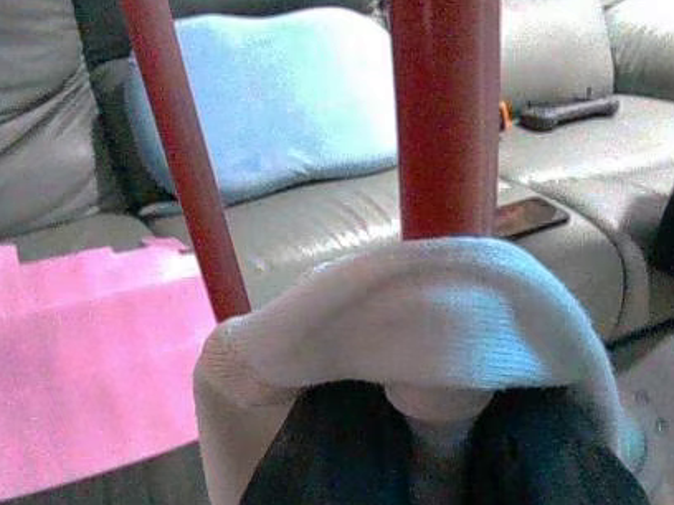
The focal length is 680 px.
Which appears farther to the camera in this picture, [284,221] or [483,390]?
[284,221]

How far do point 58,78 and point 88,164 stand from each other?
13.0 cm

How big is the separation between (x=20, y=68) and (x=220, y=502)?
1.026m

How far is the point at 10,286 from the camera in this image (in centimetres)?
81.6

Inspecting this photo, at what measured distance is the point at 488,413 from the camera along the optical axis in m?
0.069

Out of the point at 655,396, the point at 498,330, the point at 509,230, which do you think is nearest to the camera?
the point at 498,330

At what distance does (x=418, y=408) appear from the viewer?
67 mm

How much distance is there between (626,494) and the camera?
0.059m

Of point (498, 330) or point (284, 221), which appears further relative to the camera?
point (284, 221)

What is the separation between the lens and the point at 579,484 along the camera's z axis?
5.9 centimetres

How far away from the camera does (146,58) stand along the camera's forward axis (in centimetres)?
15.8

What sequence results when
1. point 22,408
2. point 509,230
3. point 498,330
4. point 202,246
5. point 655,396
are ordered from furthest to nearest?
point 509,230
point 22,408
point 655,396
point 202,246
point 498,330

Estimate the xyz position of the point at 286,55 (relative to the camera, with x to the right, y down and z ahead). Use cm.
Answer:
(-7.7, -30.7, 107.3)

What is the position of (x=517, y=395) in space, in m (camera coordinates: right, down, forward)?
(0.019, 0.015, 0.068)

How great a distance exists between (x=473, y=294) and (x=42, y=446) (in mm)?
617

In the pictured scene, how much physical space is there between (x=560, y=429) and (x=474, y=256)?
1.9 cm

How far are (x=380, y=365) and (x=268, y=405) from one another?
0.018 m

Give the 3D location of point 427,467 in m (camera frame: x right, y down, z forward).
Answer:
(0.010, 0.023, 0.071)

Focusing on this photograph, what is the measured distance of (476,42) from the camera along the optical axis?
7.0 centimetres

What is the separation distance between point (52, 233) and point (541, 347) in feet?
3.261

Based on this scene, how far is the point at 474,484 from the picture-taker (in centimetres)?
6.9

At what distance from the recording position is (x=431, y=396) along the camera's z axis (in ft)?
0.217

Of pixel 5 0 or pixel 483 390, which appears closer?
pixel 483 390
